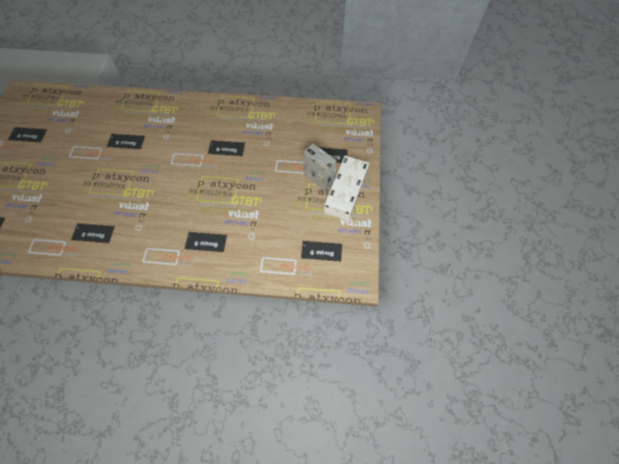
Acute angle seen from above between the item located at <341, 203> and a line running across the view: 69 deg
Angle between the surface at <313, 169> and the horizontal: 90 deg
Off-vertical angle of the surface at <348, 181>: 90 deg
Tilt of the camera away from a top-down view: 26 deg
